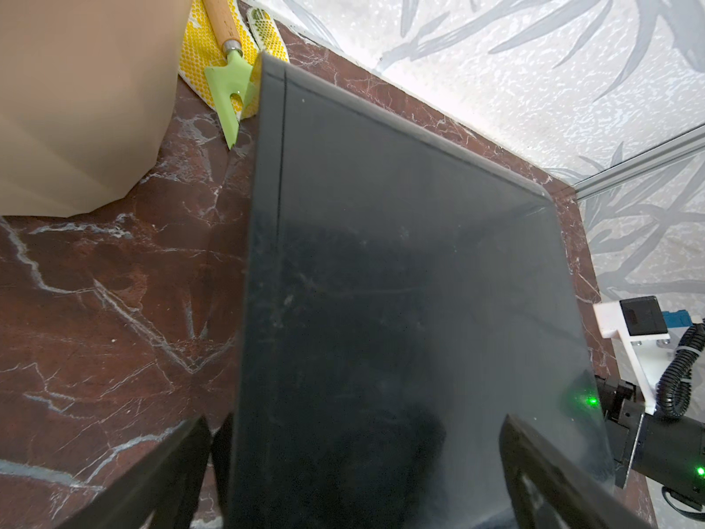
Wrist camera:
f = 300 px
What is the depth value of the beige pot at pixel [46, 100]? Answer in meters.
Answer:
~0.110 m.
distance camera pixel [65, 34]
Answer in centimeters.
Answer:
~9.2 cm.
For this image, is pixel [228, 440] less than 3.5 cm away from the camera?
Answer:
No.
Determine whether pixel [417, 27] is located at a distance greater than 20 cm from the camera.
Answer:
Yes.
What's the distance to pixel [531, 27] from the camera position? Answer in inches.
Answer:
~16.2 in.
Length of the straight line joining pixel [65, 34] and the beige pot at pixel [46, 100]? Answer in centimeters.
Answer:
~3.1 cm.
